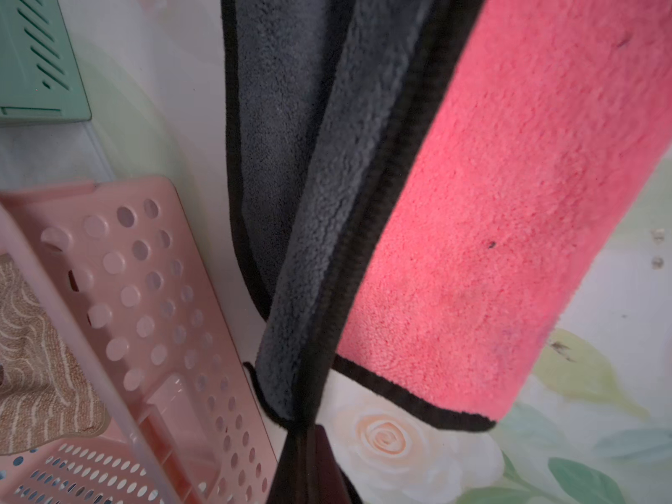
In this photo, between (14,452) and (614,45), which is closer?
(614,45)

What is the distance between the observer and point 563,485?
0.160m

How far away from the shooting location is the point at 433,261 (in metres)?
0.122

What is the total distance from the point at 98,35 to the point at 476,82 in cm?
17.2

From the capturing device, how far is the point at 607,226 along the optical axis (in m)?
0.108

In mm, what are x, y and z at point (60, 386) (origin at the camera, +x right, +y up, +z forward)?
(-248, -113, 226)

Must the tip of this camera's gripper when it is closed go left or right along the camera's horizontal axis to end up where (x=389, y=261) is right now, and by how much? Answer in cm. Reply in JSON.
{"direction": "right", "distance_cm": 3.2}

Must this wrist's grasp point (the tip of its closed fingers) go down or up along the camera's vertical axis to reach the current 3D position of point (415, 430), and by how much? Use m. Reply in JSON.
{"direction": "down", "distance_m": 0.048}

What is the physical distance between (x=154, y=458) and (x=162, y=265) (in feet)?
0.255

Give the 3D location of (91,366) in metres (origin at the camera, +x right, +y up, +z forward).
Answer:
(-0.089, -0.039, 0.092)

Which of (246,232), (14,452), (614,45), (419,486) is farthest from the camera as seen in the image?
(14,452)

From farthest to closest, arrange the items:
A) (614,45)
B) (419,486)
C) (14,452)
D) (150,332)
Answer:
(14,452), (419,486), (150,332), (614,45)

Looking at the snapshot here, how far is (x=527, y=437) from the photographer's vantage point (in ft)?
0.506

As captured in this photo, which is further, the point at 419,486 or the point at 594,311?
the point at 419,486

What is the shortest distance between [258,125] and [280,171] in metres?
0.020

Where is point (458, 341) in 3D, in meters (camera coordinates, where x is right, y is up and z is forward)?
(0.055, -0.039, 0.135)

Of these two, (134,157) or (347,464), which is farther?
(347,464)

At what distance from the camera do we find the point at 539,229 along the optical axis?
0.368 feet

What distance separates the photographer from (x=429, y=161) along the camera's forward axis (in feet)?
0.351

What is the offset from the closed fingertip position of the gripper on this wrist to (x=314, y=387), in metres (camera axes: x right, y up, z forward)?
(0.002, 0.011, 0.001)

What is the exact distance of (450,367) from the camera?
142 mm

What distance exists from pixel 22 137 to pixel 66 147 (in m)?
0.036

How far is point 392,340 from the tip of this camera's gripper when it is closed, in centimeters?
6.2

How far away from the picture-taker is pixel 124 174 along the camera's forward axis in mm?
158

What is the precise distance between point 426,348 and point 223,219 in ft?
0.404

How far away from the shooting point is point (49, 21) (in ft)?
0.413
